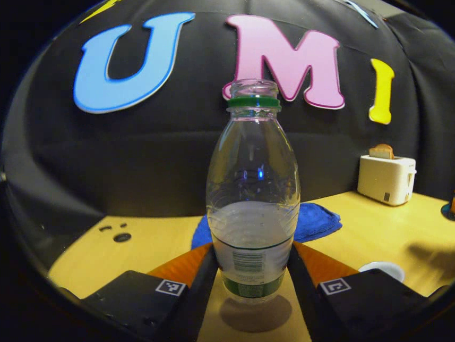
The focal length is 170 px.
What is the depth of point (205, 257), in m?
0.108
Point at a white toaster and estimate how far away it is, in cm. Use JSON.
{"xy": [385, 174], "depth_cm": 41.8}
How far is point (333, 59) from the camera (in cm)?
37.2
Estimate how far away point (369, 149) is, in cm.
50.6
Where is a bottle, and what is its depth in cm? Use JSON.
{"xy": [253, 177], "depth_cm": 8.6}
